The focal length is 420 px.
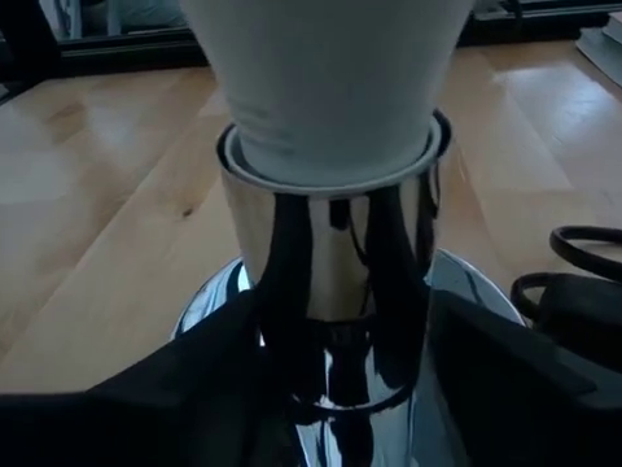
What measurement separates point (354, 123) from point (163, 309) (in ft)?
0.38

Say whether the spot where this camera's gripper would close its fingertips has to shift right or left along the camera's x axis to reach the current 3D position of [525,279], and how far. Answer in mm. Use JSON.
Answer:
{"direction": "right", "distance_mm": 63}

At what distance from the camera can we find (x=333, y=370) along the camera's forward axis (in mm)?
99

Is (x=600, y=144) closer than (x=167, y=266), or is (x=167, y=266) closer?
(x=167, y=266)

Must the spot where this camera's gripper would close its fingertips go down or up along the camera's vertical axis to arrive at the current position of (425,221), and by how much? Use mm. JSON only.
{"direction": "up", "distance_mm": 22}

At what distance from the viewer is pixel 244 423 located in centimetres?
9.1

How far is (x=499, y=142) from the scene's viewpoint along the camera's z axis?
0.753 feet

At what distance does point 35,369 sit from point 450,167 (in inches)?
7.68

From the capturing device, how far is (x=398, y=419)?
98 mm

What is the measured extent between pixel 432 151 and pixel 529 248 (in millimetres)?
103

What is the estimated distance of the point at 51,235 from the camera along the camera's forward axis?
0.661 feet

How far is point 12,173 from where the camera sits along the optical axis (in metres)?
0.26

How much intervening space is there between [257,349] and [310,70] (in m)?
0.06

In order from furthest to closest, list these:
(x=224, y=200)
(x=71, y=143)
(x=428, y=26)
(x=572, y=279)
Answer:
(x=71, y=143) → (x=224, y=200) → (x=572, y=279) → (x=428, y=26)

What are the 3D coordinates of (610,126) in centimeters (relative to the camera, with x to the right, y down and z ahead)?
(16.3, -5.8, 22.9)

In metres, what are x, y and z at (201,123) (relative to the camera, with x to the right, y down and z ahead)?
(-0.076, -0.075, 0.290)

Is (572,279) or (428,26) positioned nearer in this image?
(428,26)

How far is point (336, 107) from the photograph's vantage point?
67 mm

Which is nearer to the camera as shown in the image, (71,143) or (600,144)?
(600,144)

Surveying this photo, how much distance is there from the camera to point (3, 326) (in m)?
0.16

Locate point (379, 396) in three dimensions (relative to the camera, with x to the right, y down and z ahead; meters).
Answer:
(0.016, 0.039, 0.101)

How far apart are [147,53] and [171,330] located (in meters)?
0.34

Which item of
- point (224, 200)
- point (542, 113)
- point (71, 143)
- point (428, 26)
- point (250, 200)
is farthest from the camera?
point (71, 143)

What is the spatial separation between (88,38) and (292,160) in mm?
456

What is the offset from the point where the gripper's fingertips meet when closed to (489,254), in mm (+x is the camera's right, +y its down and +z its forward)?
(59, -11, 52)

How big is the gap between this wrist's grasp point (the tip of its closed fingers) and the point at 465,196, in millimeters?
110

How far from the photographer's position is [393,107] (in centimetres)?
7.0
